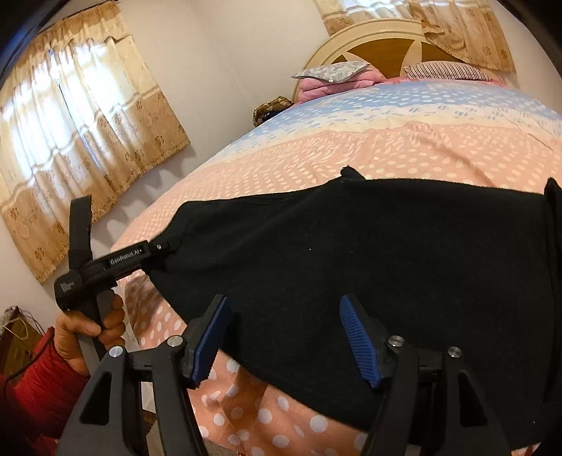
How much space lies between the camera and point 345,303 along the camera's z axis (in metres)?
0.11

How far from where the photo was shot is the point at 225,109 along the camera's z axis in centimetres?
169.8

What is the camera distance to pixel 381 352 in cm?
6.9

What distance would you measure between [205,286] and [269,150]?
0.43 meters

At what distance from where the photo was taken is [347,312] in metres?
0.11

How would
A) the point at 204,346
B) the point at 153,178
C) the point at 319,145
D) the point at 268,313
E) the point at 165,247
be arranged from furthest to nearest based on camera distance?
the point at 153,178 > the point at 319,145 > the point at 165,247 > the point at 268,313 > the point at 204,346

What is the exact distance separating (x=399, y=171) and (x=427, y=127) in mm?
192

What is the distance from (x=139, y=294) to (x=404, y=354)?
0.916ft

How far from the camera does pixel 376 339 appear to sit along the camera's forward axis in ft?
0.25

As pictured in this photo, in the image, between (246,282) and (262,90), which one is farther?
(262,90)

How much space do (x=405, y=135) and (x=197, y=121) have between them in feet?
5.74

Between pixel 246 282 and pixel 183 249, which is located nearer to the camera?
pixel 246 282

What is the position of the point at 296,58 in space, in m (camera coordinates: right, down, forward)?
(0.127, -1.612, 1.386)

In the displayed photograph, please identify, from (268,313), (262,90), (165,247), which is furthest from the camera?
(262,90)

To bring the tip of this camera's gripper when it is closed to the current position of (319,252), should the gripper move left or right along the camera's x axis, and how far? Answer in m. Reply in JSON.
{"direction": "right", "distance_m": 0.026}

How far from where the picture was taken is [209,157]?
65.22 inches

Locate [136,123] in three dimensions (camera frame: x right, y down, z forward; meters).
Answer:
(-1.005, -0.809, 1.067)

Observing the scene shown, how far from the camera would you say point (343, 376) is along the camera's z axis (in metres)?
0.09

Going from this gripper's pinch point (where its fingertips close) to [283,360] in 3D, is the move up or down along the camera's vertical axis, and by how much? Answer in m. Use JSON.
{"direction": "down", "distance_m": 0.032}

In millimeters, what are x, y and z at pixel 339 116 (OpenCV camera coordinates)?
(158, -348, 517)

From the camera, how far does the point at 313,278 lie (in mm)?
144

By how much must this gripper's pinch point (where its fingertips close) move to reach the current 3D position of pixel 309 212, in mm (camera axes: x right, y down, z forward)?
(21, -61, 50)

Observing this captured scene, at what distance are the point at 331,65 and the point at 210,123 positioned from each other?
1.11 meters

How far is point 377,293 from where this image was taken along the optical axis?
0.12 metres

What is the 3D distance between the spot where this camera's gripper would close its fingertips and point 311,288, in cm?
2.1

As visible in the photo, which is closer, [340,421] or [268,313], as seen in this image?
[340,421]

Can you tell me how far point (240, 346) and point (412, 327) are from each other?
105mm
